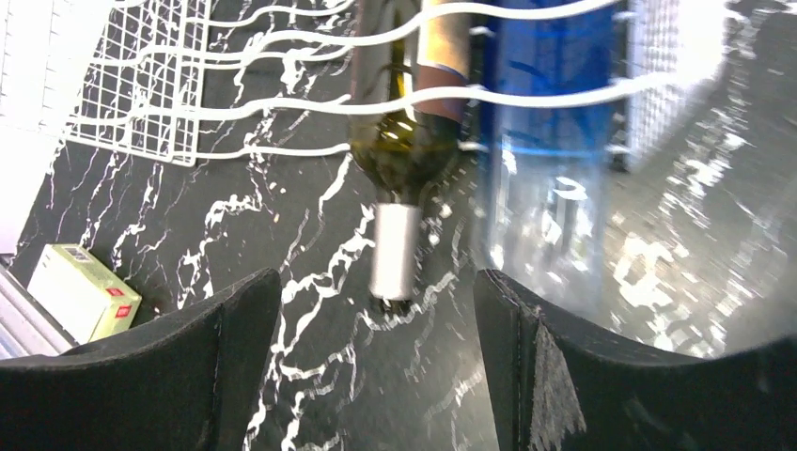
**From the camera's view, which side of the blue bottle at pixel (540, 199) should I push, left or right, to slide it toward the silver cap at pixel (391, 272)? Return JSON.**
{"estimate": "right"}

**If the arm adds an item to the right end of the row formed by the wine bottle at pixel (402, 141) and the blue bottle at pixel (540, 199), which one does it go next to, the wine bottle at pixel (402, 141) or the blue bottle at pixel (540, 199)? Return JSON.**
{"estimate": "the blue bottle"}

**If this photo were turned upside down, which would then appear lower in it: the silver cap at pixel (391, 272) or the wine bottle at pixel (402, 141)? Return JSON.**
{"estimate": "the wine bottle"}

